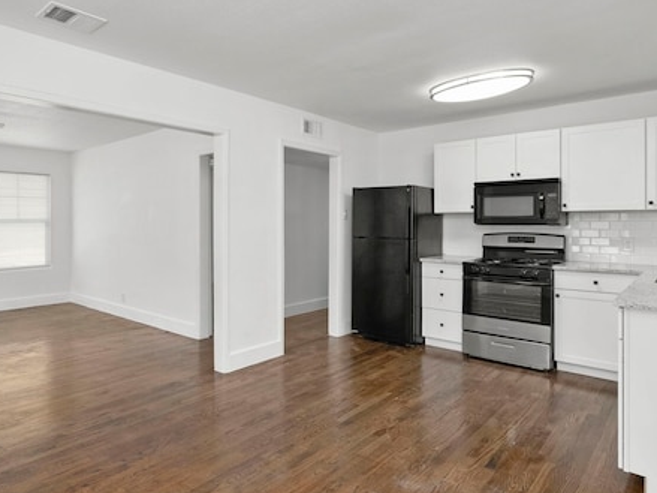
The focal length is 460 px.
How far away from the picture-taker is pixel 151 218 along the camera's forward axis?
5787 millimetres

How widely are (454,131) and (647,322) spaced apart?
11.4ft

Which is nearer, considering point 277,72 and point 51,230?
point 277,72

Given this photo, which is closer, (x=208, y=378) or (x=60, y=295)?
(x=208, y=378)

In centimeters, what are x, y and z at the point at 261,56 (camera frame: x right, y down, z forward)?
(-49, -136, 316)

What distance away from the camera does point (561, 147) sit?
4384 mm

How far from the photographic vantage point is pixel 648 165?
4.04m

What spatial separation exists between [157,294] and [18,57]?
11.9ft

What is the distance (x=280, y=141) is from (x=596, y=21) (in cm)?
270

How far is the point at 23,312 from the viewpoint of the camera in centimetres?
656

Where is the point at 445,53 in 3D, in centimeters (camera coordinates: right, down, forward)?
(81, -135, 320)

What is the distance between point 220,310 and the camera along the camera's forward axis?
13.3 ft

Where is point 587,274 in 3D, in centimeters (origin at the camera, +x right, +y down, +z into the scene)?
(216, 23, 409)

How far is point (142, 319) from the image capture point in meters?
5.97

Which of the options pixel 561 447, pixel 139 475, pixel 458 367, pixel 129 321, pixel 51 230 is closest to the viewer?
pixel 139 475

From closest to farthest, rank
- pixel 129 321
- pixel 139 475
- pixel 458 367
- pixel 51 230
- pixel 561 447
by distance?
pixel 139 475 → pixel 561 447 → pixel 458 367 → pixel 129 321 → pixel 51 230

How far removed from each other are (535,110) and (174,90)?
3.64 m

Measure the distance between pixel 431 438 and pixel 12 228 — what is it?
6960 mm

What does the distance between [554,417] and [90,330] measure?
503 centimetres

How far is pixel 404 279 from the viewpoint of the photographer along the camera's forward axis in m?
5.01

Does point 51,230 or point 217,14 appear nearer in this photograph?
point 217,14

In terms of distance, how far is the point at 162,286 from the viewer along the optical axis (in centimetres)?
567

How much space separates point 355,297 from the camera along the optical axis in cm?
543
